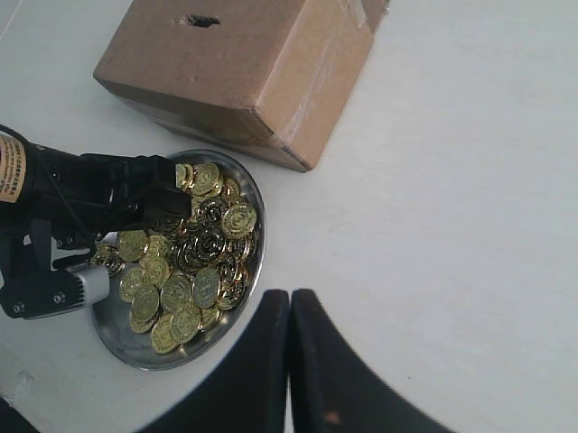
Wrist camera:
How much distance separates the camera from the plate at (118, 329)? Roughly is fine. Answer: about 41 cm
How much distance separates the camera from the surface at (249, 225)? Roughly is fine. Answer: about 38 cm
How much distance separates the camera from the surface at (425, 389)? Roughly is fine. Answer: about 28 cm
How much distance separates the camera from the surface at (500, 409)? Roughly is fine. Answer: about 26 cm
